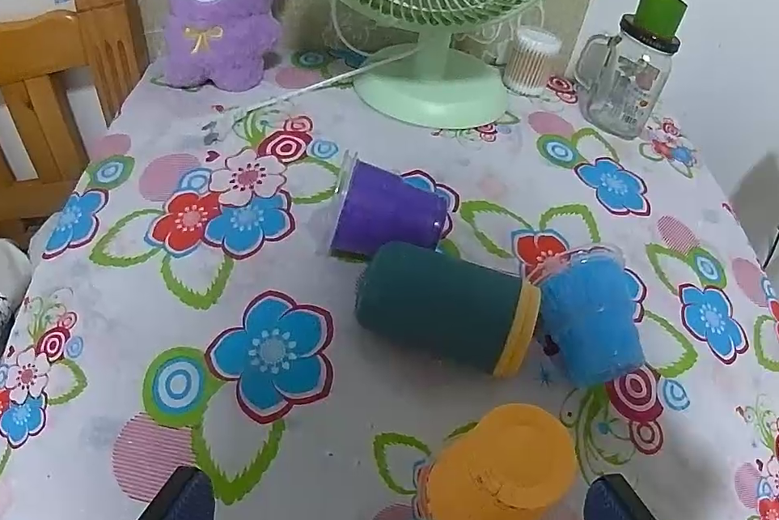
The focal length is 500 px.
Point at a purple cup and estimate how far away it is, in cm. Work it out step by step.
Location: (387, 211)
Endpoints: (340, 206), (447, 233)
Span in the image = sqrt((447 - 340)**2 + (233 - 206)**2) = 110 px
Actual span ~ 7.7 cm
Depth = focal length * actual span / span in the image = 500 * 7.7 / 110 = 35.0 cm
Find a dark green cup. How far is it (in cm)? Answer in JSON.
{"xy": [440, 310], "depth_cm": 29.9}
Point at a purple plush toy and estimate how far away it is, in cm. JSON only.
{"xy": [222, 1], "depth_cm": 40.8}
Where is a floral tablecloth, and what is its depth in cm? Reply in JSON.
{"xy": [270, 499], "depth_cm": 27.4}
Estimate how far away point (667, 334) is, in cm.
37.0
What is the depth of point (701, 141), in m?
0.69
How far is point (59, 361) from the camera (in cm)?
30.1
